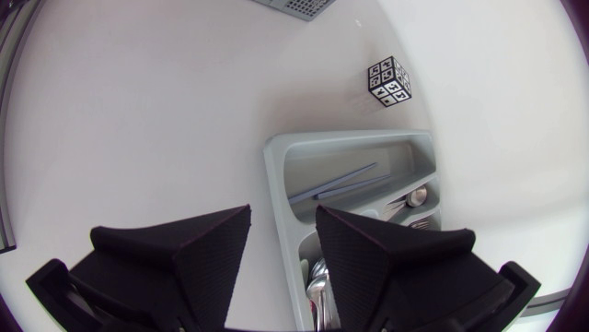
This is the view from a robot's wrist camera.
Range to the cube seen at column 388, row 81 (millimeters)? Number only. 305
Give me the depth of the surface at column 213, row 172. I need it in millimeters. Number only. 177
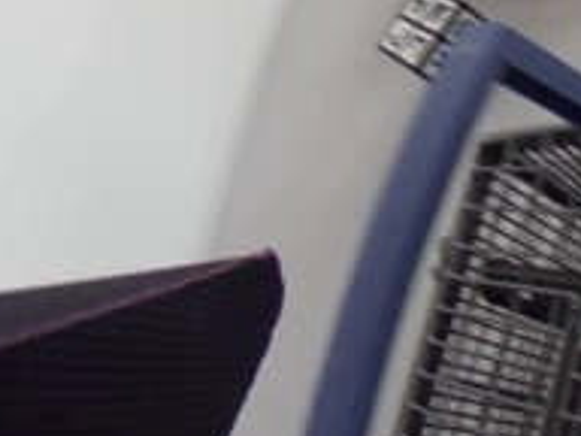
Range to the surface at column 228, row 349 (millimeters)? Number only. 96
Give me the depth of the surface at column 22, row 10. I need it in millimeters. Number only. 626
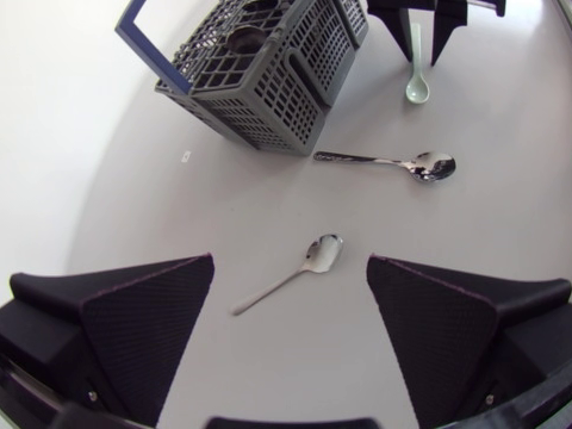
Range to the surface at column 352, row 261 (millimeters)? Number only. 224
Give me the depth of the longer metal spoon seen at column 398, row 161. I need it in millimeters. Number only. 222
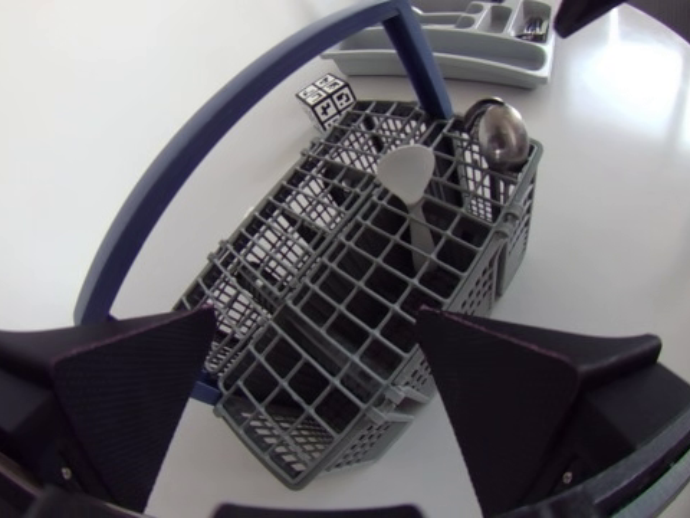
Range to the metal spoon seen at column 503, row 130 (millimeters)? Number only. 140
Give me the depth of the white spoon seen at column 407, row 171. I need it in millimeters. Number only. 147
